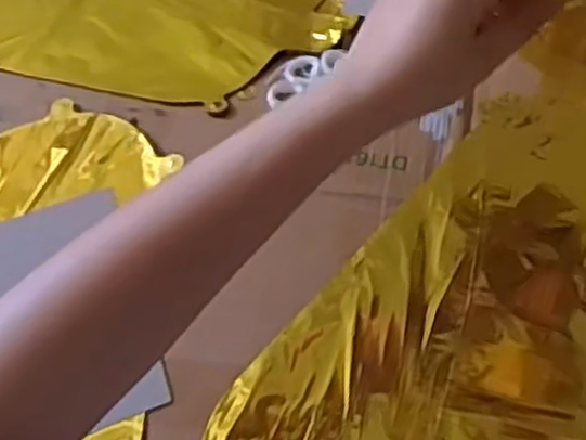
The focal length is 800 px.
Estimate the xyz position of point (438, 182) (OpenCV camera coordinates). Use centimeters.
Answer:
(10.7, -2.7, 56.7)

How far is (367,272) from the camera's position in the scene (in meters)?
0.538

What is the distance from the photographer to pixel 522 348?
1.651 feet

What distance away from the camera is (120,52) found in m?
0.673

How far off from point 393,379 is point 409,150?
6.89 inches

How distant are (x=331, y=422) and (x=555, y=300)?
0.164m

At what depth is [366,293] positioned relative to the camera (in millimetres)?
531

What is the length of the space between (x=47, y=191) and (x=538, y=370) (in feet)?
1.195

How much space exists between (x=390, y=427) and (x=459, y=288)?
0.101 metres

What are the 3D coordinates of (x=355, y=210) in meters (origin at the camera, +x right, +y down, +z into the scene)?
(0.048, -0.007, 0.574)

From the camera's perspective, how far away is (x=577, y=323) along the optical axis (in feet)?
1.663

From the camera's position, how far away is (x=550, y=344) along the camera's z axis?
0.502 meters

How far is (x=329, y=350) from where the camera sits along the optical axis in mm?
515

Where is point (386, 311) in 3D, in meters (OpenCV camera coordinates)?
(0.063, 0.059, 0.523)

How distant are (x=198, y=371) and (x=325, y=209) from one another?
0.138 metres

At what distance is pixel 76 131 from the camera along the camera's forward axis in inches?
24.34

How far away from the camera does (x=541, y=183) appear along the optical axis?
0.556 metres
